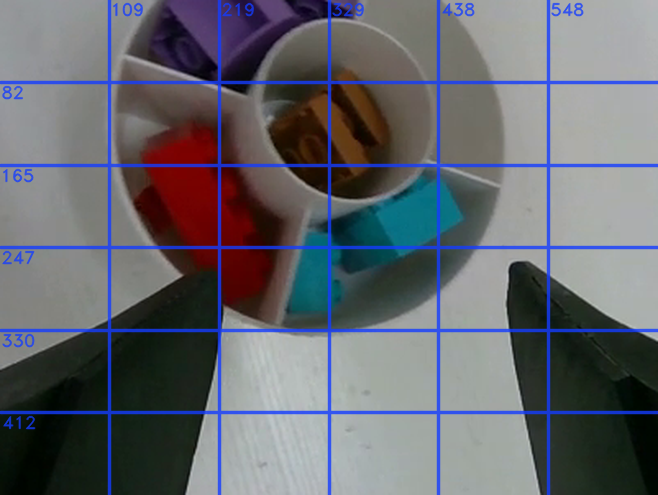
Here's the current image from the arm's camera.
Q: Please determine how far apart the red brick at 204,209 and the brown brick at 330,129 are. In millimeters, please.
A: about 53 mm
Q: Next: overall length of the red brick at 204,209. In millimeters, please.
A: about 66 mm
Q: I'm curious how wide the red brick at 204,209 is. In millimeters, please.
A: about 30 mm
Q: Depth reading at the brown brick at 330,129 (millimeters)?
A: about 233 mm
